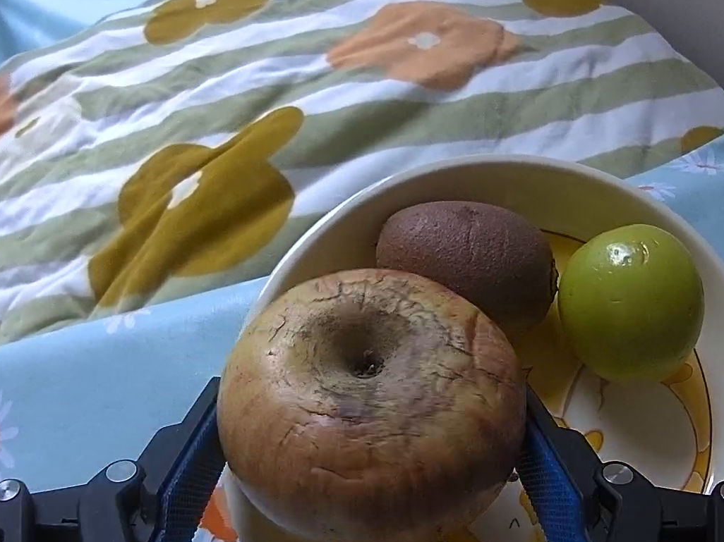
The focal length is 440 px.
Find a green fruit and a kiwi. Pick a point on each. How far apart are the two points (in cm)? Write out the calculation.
Green fruit: pixel (631, 290), depth ≈ 11.4 cm
Kiwi: pixel (482, 252), depth ≈ 13.7 cm
Gap in the image plane ≈ 4.4 cm
Depth gap = 13.7 - 11.4 = 2.3 cm
Distance = √(gap in the image plane² + depth gap²) = √(4.4² + 2.3²) = 5.0 cm
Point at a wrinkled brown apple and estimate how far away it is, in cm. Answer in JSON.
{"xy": [372, 402], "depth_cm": 7.6}
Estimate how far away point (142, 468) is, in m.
0.07
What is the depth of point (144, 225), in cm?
44.0
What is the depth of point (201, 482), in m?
0.08
